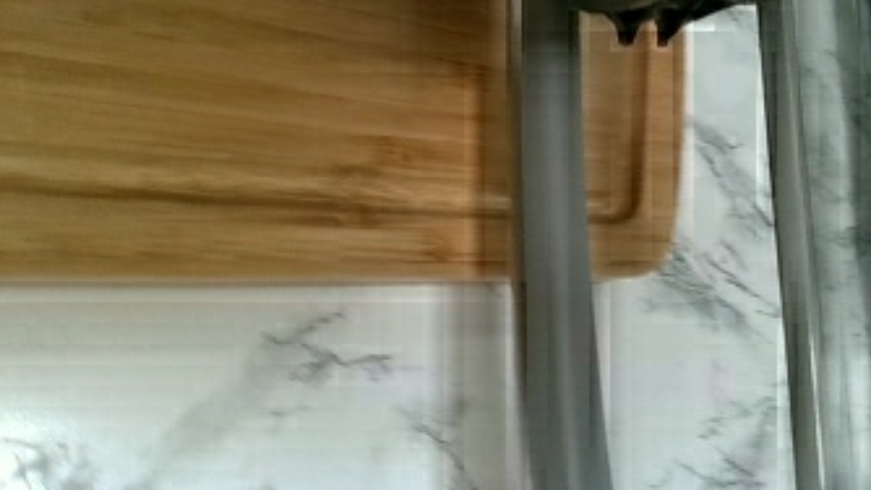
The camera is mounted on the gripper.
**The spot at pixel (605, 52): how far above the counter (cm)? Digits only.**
1.8

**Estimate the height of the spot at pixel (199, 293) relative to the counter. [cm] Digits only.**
0.0

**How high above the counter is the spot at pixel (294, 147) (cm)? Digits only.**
1.8

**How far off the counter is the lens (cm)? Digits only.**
18.4

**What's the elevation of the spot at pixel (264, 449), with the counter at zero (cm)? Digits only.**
0.0

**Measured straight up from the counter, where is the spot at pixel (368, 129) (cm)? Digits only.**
1.9

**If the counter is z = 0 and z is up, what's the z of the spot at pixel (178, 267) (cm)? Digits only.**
1.8

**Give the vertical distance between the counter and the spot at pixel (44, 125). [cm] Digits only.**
1.8

